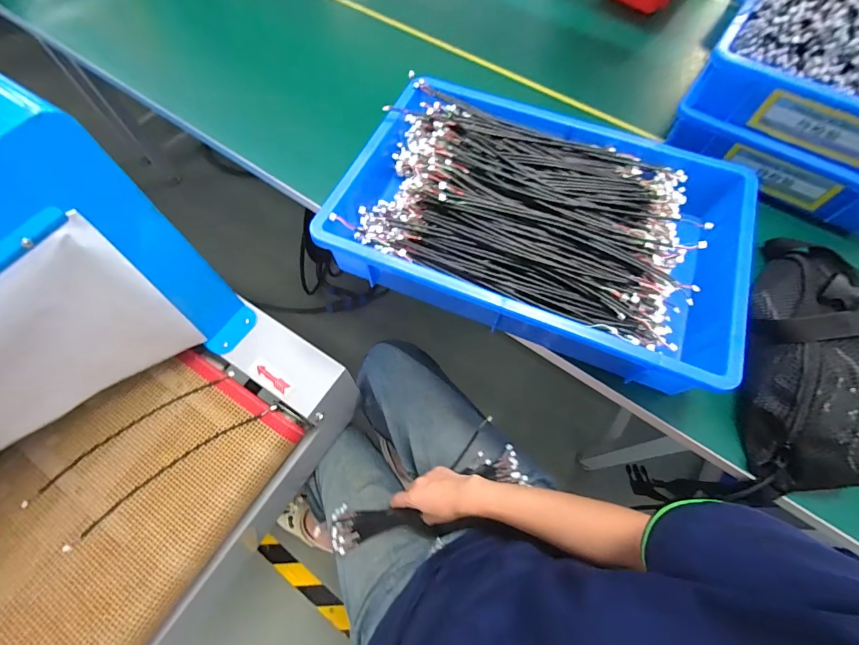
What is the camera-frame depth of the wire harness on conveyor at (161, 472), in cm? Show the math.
Opposite edges: (82, 532), (269, 410)
True span parallel to the image plane ≈ 28.9 cm
Span in pixels = √((269 − 82)² + (532 − 410)²) = 223 px
Focal length ≈ 390 px
Distance from the camera = focal length × true span ÷ span in pixels = 390 × 28.9 ÷ 223 = 50.5 cm
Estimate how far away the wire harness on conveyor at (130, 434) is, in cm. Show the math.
Opposite edges: (0, 466), (261, 424)
True span parallel to the image plane ≈ 35.8 cm
Span in pixels = √((261 − 0)² + (466 − 424)²) = 264 px
Distance from the camera = focal length × true span ÷ span in pixels = 390 × 35.8 ÷ 264 = 52.9 cm
